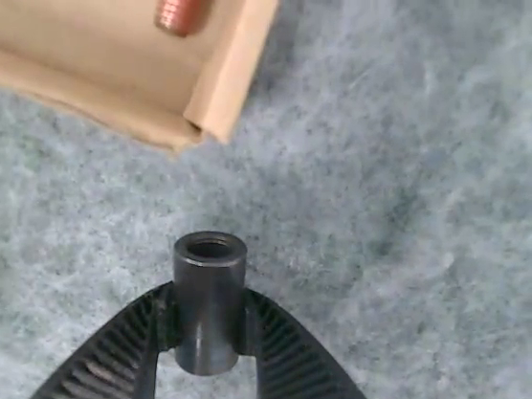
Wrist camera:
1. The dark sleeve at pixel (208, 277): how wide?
0.017 metres or so.
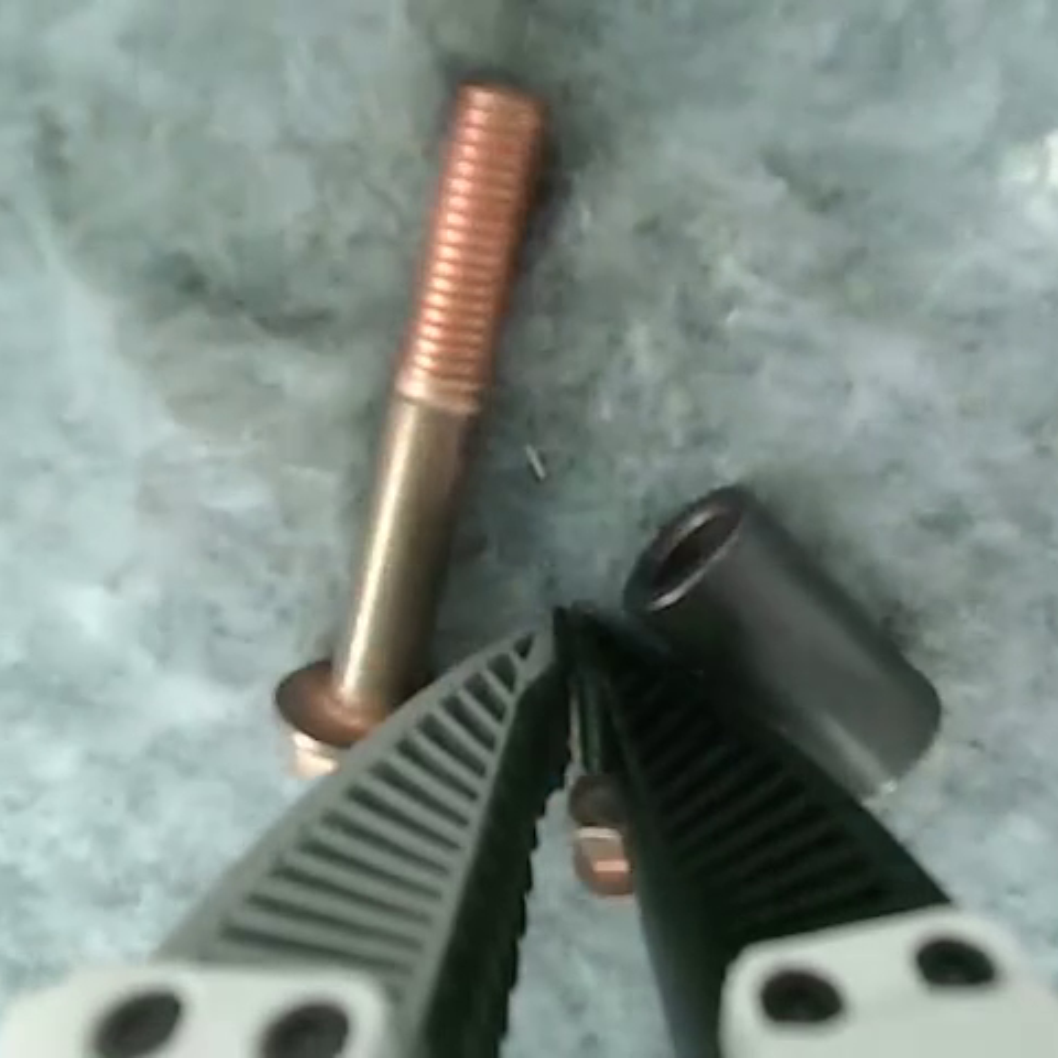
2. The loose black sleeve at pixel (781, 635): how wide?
0.016 metres or so.
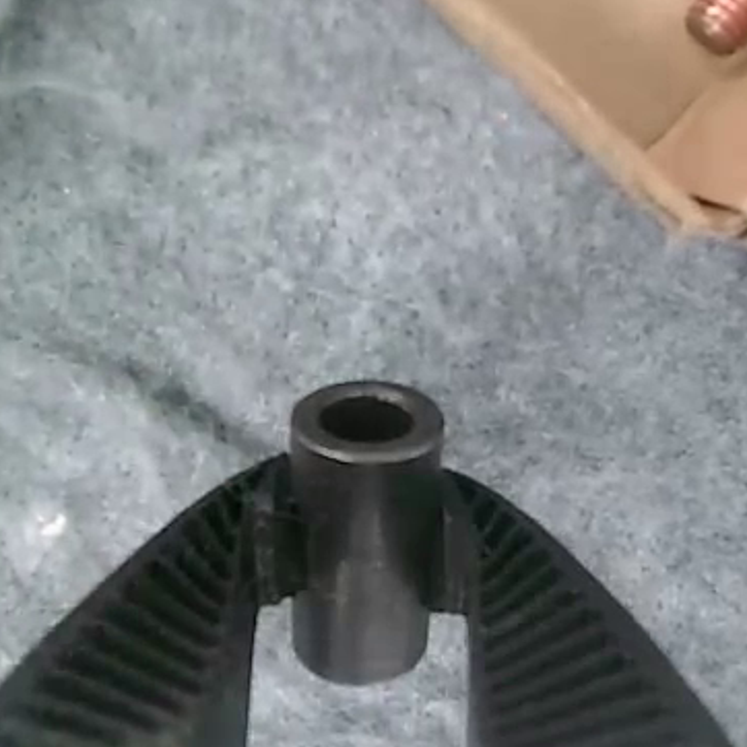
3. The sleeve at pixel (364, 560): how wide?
0.027 metres or so.
